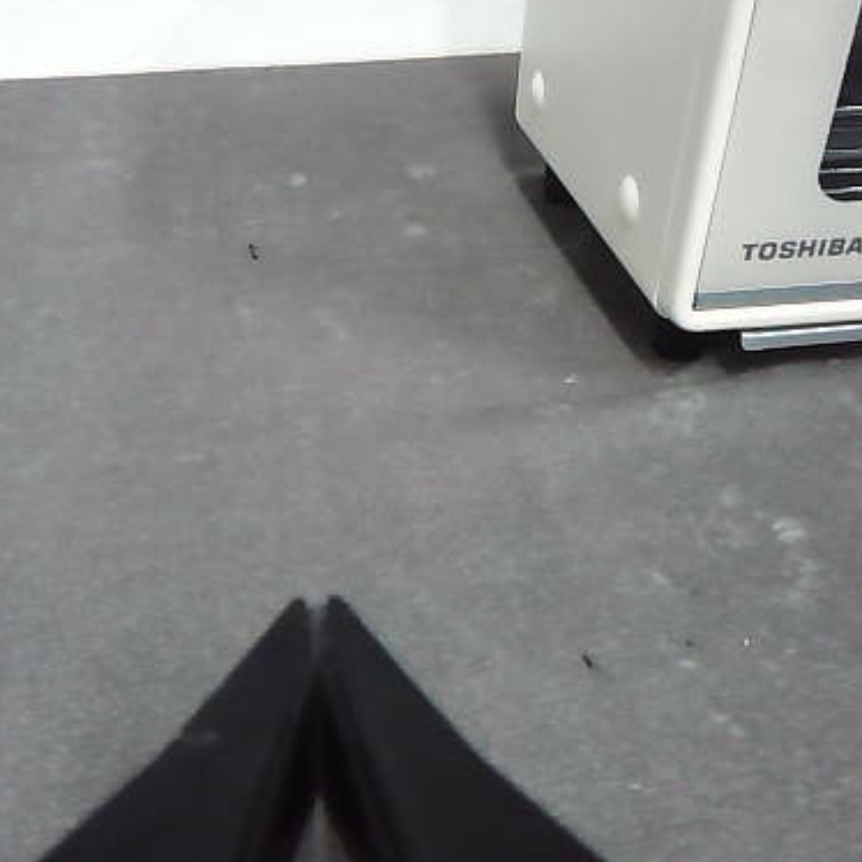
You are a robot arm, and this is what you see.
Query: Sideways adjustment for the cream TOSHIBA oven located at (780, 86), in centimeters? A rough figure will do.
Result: right by 14 centimeters
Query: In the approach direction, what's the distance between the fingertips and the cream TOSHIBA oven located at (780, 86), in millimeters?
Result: 219 millimeters
